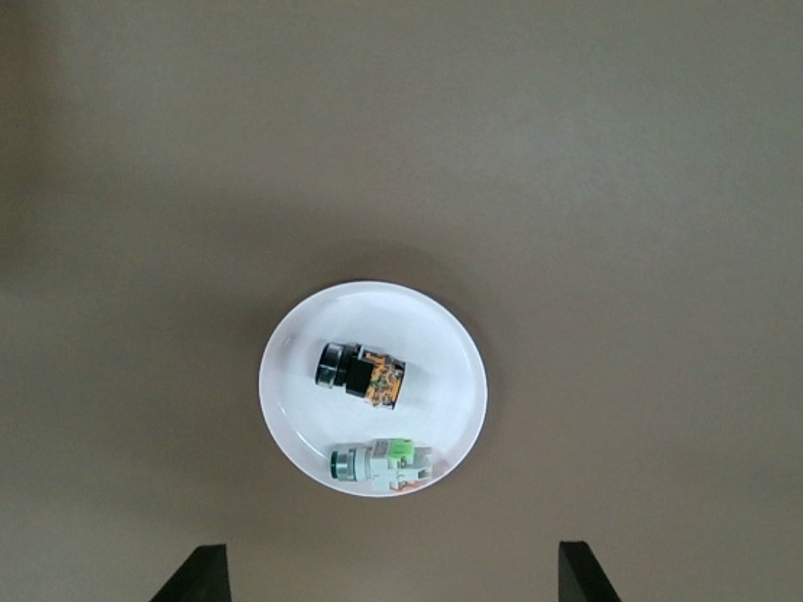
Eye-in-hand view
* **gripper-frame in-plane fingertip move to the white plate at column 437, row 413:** 2.0 cm to the right, 2.6 cm down
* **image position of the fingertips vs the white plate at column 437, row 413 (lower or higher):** lower
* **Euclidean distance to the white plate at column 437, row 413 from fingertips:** 29.6 cm
